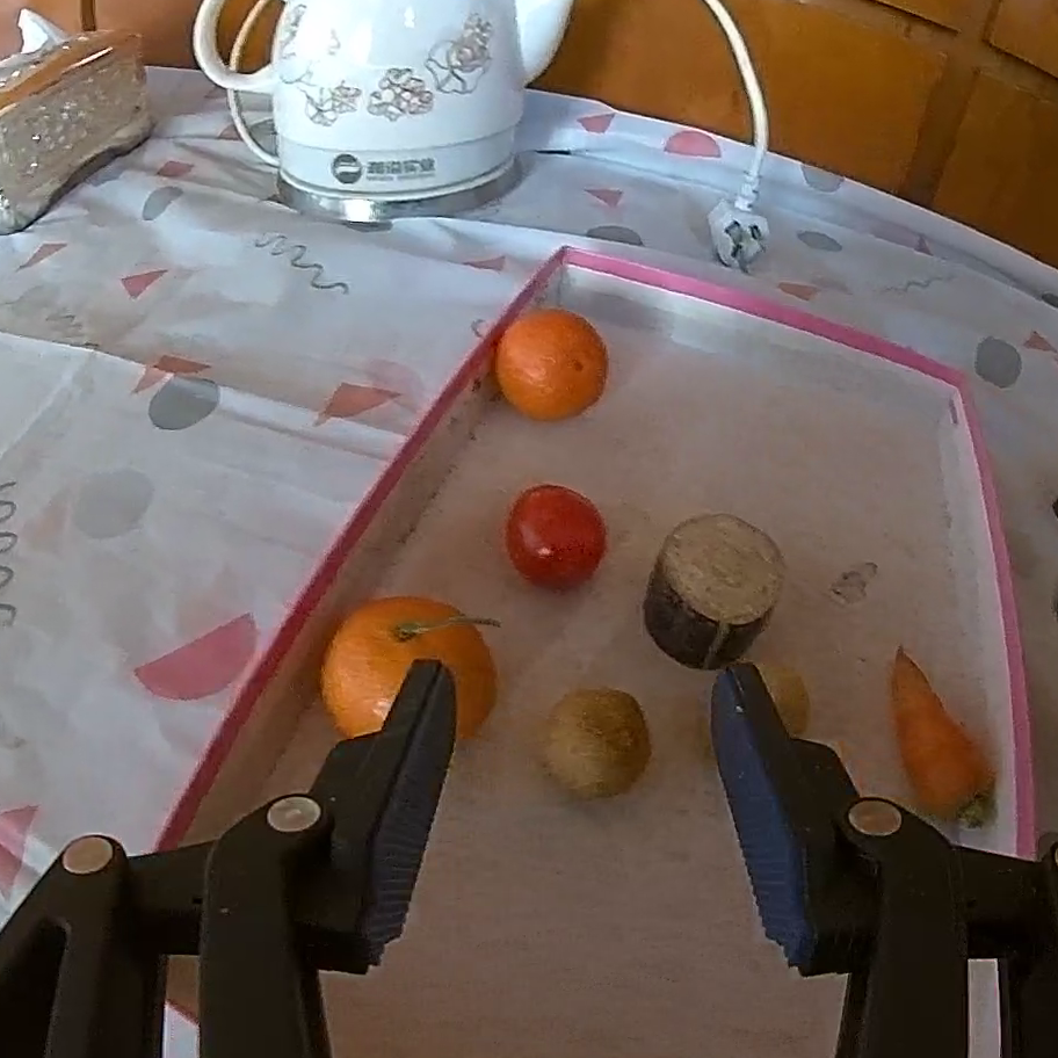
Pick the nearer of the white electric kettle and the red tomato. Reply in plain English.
It's the red tomato.

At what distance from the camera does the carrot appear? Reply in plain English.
I'd estimate 6.6 inches.

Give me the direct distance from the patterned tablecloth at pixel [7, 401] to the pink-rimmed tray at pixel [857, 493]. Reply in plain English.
The distance is about 13.9 inches.

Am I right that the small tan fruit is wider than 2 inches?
no

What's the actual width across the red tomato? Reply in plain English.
Just about 1.1 inches.

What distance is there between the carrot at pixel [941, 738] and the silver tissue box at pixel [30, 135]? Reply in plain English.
22.2 inches or so.

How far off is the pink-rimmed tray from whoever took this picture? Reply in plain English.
10.0 inches, roughly.

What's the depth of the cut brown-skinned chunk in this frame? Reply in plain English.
7.2 inches, roughly.

